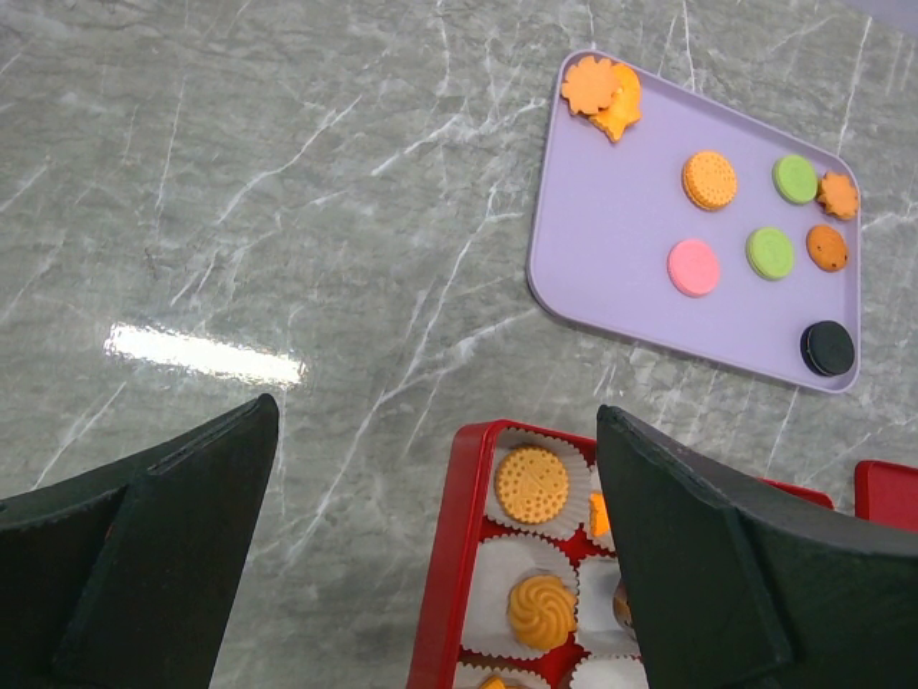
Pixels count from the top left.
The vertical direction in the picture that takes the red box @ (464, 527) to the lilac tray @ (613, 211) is up.
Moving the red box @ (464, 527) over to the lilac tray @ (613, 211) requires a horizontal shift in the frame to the right.
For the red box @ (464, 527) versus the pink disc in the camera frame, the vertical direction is down.
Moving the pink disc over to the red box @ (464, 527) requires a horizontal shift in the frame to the left.
